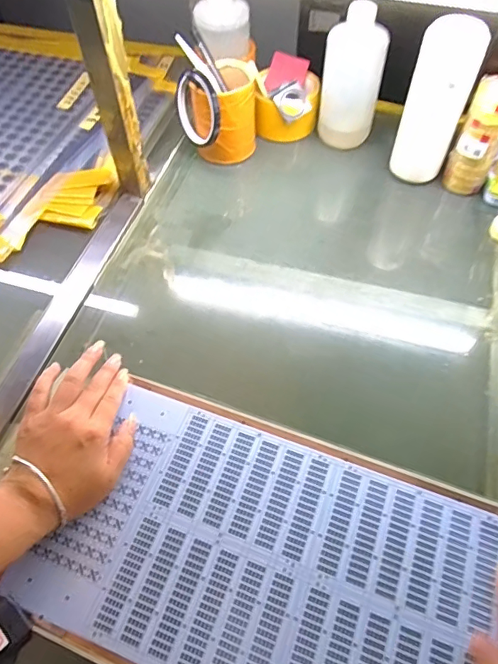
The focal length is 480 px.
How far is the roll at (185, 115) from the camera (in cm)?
63.3
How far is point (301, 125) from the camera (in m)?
0.670
